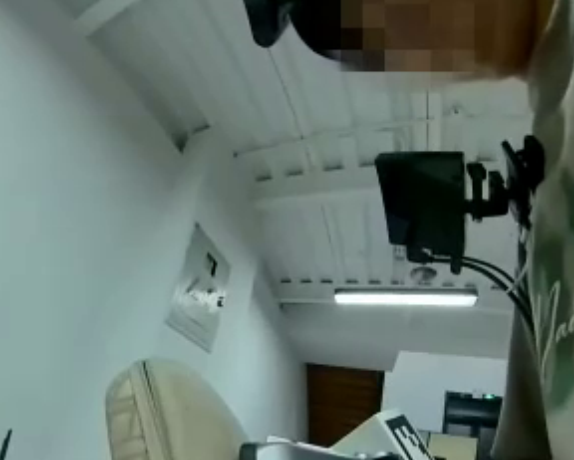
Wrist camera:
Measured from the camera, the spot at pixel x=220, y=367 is 65.2 inches away.
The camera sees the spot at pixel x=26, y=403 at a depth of 26.0 inches.
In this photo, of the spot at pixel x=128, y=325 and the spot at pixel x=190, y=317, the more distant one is the spot at pixel x=190, y=317.
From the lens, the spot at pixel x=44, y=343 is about 31.6 inches away.
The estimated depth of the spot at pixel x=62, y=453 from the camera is 27.5 inches.
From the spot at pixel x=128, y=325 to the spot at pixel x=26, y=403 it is 23.3 inches.
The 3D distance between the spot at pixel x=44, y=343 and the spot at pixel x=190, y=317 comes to 29.8 inches.
